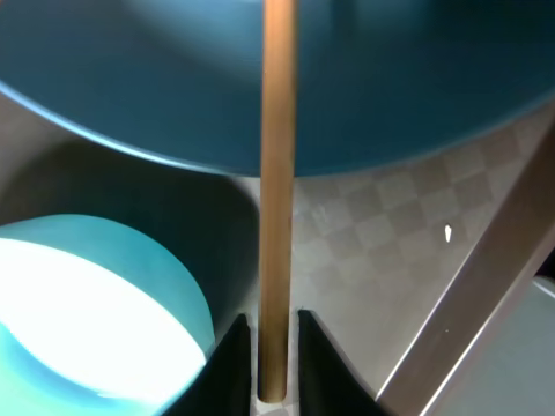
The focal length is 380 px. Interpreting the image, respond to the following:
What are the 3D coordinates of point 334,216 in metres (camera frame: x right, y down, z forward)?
(0.021, 0.003, 0.141)

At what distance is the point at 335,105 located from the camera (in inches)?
3.93

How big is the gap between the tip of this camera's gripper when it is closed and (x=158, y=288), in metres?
0.036

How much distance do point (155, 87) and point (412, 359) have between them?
0.148m

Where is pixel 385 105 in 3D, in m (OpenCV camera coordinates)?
(0.027, -0.026, 0.095)

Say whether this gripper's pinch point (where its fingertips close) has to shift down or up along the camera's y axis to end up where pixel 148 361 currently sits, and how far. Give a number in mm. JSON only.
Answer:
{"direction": "down", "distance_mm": 32}

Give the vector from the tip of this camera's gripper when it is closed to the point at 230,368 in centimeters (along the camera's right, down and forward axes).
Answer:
(-0.6, -0.5, -2.6)

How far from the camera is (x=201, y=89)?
4.06 inches

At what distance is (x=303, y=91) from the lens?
107 mm

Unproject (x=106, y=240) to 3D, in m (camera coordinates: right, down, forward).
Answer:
(-0.054, 0.010, 0.117)

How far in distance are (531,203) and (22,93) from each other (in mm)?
159

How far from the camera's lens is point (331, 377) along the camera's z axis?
65 millimetres

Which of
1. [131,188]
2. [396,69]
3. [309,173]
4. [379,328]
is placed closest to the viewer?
[309,173]

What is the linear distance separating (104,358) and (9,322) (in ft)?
0.139

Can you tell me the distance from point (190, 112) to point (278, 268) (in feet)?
0.150

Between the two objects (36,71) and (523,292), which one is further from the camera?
(523,292)

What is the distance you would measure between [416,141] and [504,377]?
0.383ft

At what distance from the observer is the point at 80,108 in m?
0.082

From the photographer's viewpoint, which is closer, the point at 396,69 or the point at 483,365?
the point at 396,69

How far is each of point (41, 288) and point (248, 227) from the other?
8.9 cm

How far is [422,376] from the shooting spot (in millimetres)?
163

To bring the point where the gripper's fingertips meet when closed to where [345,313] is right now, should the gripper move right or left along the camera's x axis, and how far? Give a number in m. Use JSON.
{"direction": "right", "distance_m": 0.031}

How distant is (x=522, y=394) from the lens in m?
0.138

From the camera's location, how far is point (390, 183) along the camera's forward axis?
0.447 feet

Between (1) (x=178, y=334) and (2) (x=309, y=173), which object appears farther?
(1) (x=178, y=334)

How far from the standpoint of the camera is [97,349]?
0.160 meters

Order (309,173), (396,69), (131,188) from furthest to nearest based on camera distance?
(131,188) → (396,69) → (309,173)
